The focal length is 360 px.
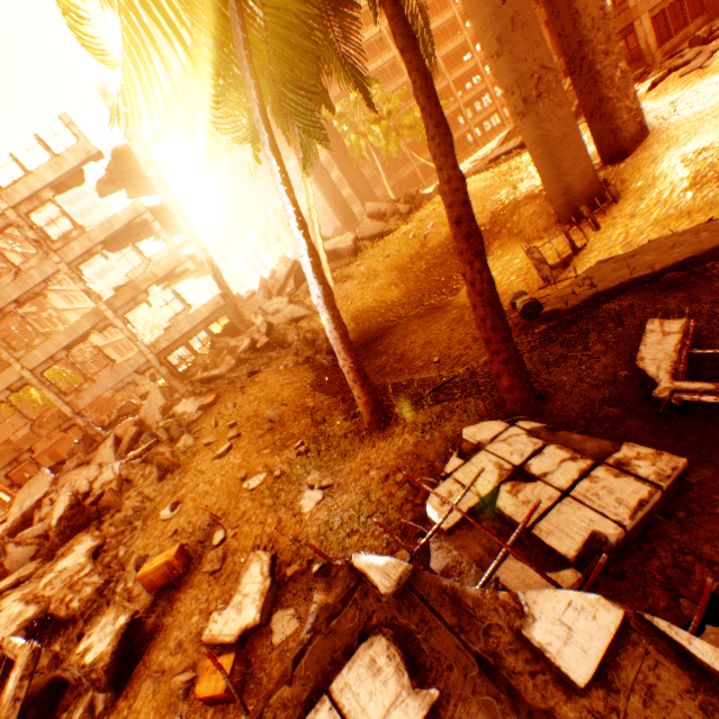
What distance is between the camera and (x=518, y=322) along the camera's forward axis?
10.2m

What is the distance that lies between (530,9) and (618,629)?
642 inches

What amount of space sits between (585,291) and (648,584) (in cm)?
603

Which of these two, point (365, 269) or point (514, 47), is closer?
point (514, 47)

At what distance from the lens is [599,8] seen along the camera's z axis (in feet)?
40.0

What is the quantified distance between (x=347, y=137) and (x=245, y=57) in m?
31.9

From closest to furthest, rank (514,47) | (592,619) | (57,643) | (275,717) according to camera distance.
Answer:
1. (592,619)
2. (275,717)
3. (57,643)
4. (514,47)

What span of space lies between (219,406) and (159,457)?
10.4 ft

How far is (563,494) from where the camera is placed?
11.8ft

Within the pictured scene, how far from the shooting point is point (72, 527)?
9354 millimetres

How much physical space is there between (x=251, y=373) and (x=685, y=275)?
12.8m

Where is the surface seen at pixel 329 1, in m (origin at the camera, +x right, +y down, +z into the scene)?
(-0.59, -6.89, 6.91)

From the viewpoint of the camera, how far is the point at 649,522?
331 centimetres

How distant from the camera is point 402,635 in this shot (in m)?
2.53

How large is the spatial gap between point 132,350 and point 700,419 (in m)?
66.8

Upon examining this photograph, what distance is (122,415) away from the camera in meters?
24.3

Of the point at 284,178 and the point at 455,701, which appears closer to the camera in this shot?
the point at 455,701

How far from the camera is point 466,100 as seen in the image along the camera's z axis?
157 ft

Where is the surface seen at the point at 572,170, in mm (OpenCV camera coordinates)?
(7661, -6819, 12977)

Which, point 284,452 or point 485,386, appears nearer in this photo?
point 485,386

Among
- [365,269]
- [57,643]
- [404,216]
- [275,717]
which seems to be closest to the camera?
[275,717]

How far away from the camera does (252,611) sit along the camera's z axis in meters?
4.50

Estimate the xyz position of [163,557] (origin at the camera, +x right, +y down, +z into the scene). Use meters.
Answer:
(-3.34, 3.37, 6.13)
